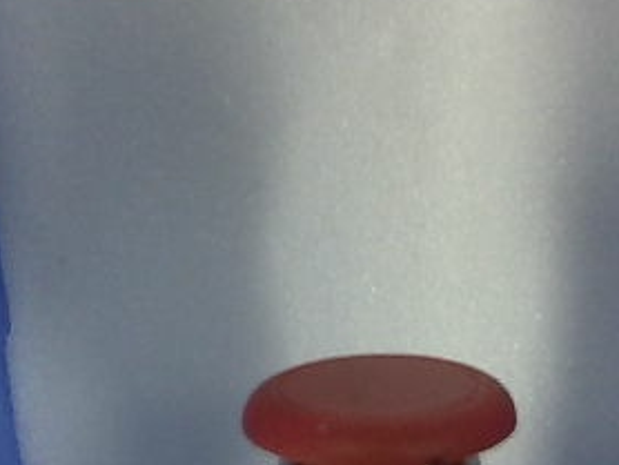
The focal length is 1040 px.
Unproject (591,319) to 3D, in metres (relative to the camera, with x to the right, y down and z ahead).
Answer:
(0.056, 0.017, 0.205)

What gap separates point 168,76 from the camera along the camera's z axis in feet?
0.633

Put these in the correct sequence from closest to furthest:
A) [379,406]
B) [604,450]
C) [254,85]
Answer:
[379,406] → [254,85] → [604,450]

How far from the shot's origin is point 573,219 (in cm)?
19.9

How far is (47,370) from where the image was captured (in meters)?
0.212

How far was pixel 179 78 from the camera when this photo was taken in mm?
193

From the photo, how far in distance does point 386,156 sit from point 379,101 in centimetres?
1.1

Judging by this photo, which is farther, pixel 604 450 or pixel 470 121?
pixel 604 450

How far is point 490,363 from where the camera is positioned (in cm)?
20.9

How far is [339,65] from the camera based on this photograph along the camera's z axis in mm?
191

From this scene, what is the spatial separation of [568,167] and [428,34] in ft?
0.120

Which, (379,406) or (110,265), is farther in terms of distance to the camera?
(110,265)

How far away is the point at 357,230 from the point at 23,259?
0.217ft

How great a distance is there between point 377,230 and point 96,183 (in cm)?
5.5

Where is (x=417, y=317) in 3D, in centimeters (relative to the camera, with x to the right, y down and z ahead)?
(2.2, 1.7, 20.7)

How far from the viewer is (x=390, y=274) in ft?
0.670

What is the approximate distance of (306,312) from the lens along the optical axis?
20.7 cm

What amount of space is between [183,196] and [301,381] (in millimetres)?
57

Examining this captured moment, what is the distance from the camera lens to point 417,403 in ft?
0.488

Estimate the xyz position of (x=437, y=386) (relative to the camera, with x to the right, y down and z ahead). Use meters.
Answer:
(0.019, 0.023, 0.155)

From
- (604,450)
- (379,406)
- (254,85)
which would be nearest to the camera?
(379,406)

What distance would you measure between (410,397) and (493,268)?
0.190ft
